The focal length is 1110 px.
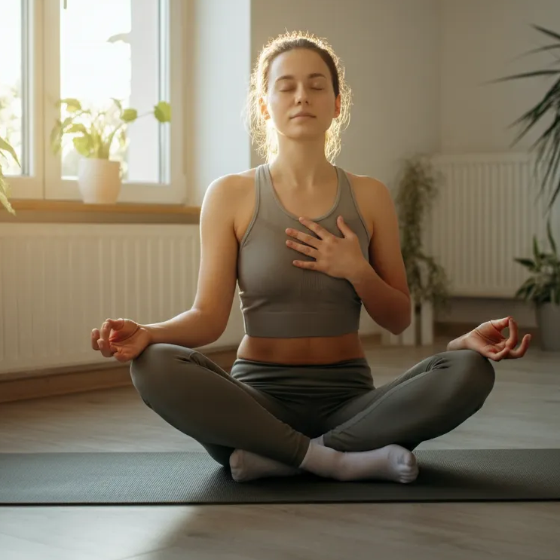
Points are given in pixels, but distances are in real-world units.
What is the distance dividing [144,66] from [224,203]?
7.50ft

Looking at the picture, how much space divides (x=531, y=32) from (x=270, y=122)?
3.34 meters

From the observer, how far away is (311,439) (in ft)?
7.60

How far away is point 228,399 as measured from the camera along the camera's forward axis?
207 cm

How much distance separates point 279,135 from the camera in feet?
7.83

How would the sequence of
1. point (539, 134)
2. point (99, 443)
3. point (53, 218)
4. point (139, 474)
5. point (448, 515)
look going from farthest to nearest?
point (539, 134), point (53, 218), point (99, 443), point (139, 474), point (448, 515)

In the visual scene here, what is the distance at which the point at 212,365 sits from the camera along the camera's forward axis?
2.16 meters

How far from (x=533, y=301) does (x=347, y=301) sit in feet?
9.89

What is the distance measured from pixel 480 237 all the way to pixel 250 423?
11.8 feet

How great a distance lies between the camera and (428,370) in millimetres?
2141

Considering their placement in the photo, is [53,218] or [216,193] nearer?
[216,193]

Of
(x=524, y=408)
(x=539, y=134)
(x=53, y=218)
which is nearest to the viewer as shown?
(x=524, y=408)

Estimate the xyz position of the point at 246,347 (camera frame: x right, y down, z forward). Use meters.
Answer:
(-0.07, 0.14, 2.32)

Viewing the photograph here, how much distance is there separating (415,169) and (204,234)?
322cm

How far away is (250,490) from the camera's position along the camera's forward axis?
212 cm

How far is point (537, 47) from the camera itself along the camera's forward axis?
5426 millimetres

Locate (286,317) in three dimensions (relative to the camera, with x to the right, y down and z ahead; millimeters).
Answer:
(12, 77, 2265)

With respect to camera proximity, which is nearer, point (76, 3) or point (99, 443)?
point (99, 443)

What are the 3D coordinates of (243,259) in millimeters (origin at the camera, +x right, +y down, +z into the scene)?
(-77, -42, 2313)

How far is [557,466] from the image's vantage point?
2367 millimetres

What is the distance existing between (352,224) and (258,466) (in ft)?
1.77

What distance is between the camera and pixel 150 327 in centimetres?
212
